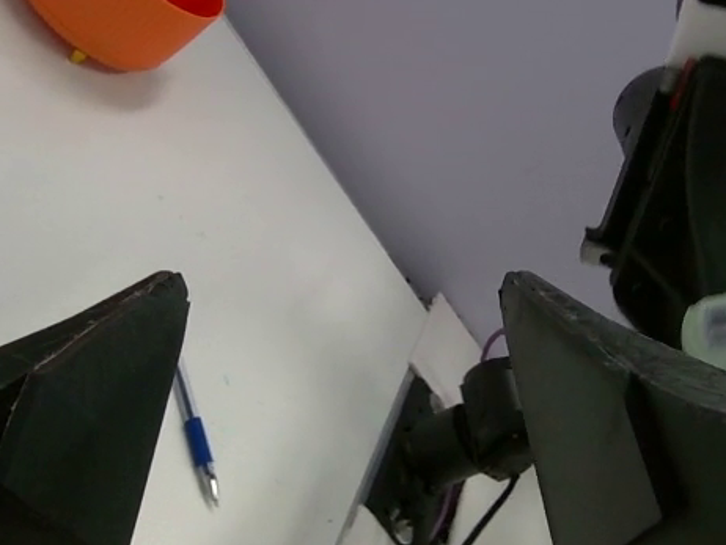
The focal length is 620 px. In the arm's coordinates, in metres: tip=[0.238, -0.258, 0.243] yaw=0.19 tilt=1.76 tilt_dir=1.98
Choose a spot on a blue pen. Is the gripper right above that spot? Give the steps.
Blue pen: at (189, 410)
Spot straight below the gripper: left of the image
Error right in the image: about 0.093 m
Error up in the image: about 0.135 m
Image right, in the arm's axes = (cos(yaw), sin(yaw)) = (cos(0.19), sin(0.19)) = (0.982, 0.189)
Image up, in the arm's axes = (-sin(yaw), cos(yaw)) = (-0.189, 0.982)
Move = error right * image right + error up * image up = 0.093 * (0.982, 0.189) + 0.135 * (-0.189, 0.982) = (0.066, 0.150) m
Target = tip + move = (0.238, -0.258) + (0.066, 0.150) = (0.304, -0.108) m
Length of the move = sqrt(0.066^2 + 0.150^2) = 0.164 m
Lined up (within 0.02 m)? 0.164 >= 0.02, so no
